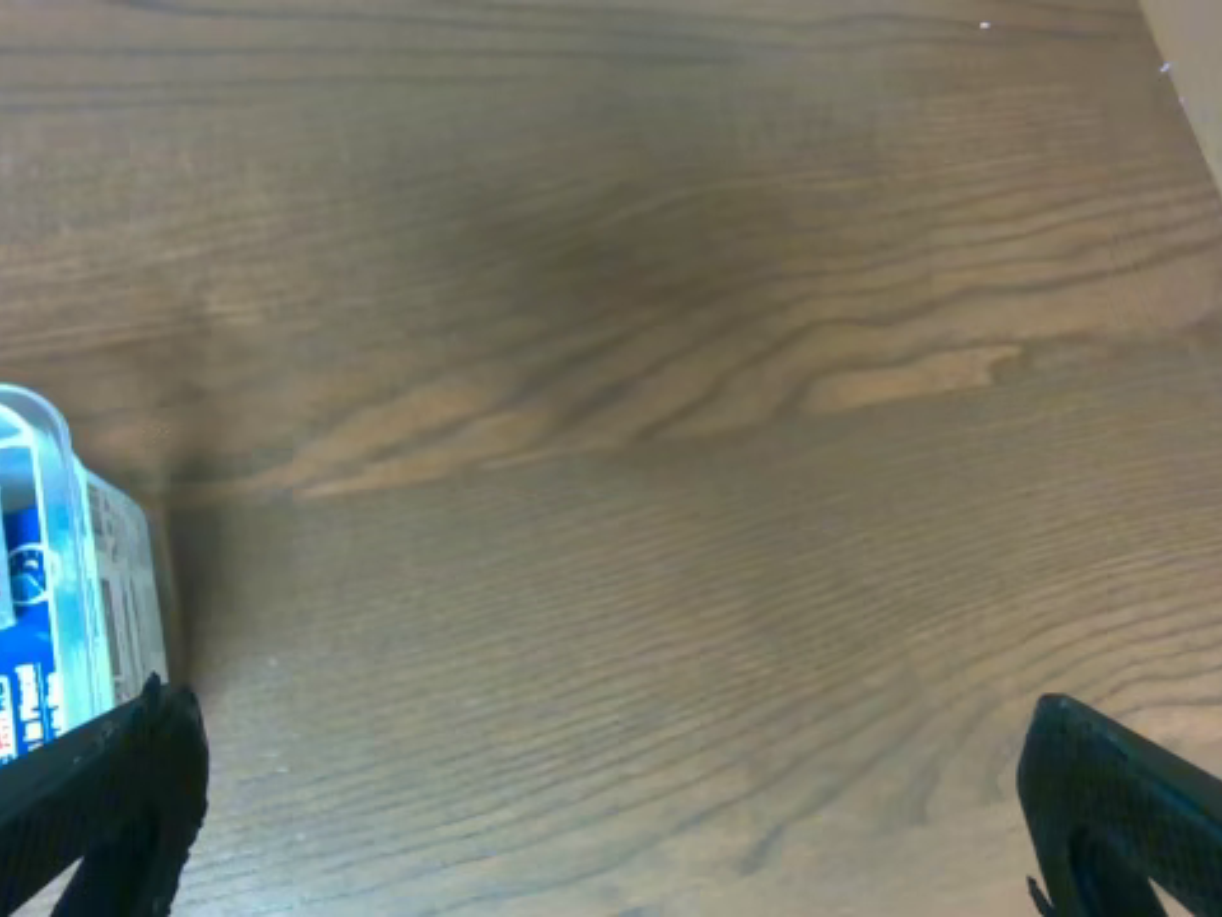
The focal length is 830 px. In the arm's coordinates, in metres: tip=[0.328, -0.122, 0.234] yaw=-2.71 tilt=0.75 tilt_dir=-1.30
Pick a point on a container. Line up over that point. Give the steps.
Container: pixel (47, 421)
Going straight down, the gripper lands at: (521, 730)
Gap right in the picture ≈ -0.146 m
Gap up in the picture ≈ 0.086 m
Picture right, in the arm's axes = (cos(yaw), sin(yaw)) = (cos(-2.71), sin(-2.71)) = (-0.908, -0.418)
Picture up, in the arm's axes = (-sin(yaw), cos(yaw)) = (0.418, -0.908)
Move = gap right × picture right + gap up × picture up = -0.146 × (-0.908, -0.418) + 0.086 × (0.418, -0.908) = (0.169, -0.017) m
New position = tip + move = (0.328, -0.122) + (0.169, -0.017) = (0.497, -0.139) m
Distance to move = √(0.169² + (-0.017)²) = 0.170 m
Lined up before moving (within 0.02 m)? 0.170 ≥ 0.02, so no
